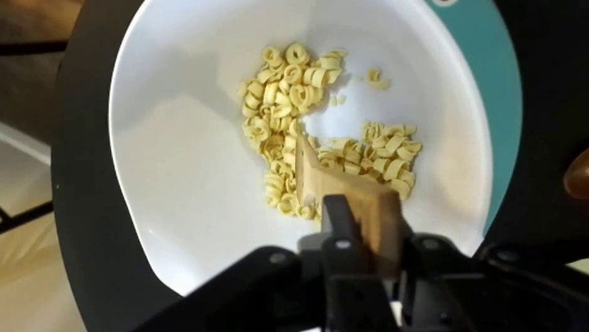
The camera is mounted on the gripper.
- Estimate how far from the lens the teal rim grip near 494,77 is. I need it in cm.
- 24.0 cm
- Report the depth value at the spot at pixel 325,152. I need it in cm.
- 44.4 cm
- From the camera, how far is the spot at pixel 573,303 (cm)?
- 10.5 cm
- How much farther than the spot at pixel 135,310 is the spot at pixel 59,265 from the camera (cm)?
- 59.3 cm
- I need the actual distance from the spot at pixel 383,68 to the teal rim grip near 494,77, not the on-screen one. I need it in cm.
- 17.9 cm
